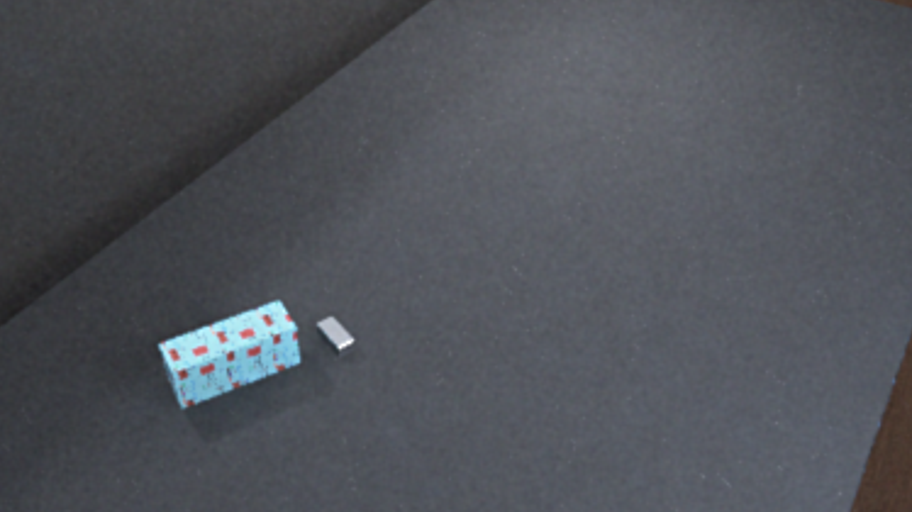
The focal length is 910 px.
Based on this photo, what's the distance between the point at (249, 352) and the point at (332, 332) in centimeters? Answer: ~11.8 cm.
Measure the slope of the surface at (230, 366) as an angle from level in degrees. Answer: ~89 deg.
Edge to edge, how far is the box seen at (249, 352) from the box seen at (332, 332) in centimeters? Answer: ~4.0 cm.
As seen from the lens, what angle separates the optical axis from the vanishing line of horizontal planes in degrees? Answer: ~42 deg.
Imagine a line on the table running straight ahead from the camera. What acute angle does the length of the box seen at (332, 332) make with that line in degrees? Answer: ~41 deg.
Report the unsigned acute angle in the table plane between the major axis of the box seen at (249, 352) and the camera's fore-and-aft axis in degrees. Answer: ~57 deg.
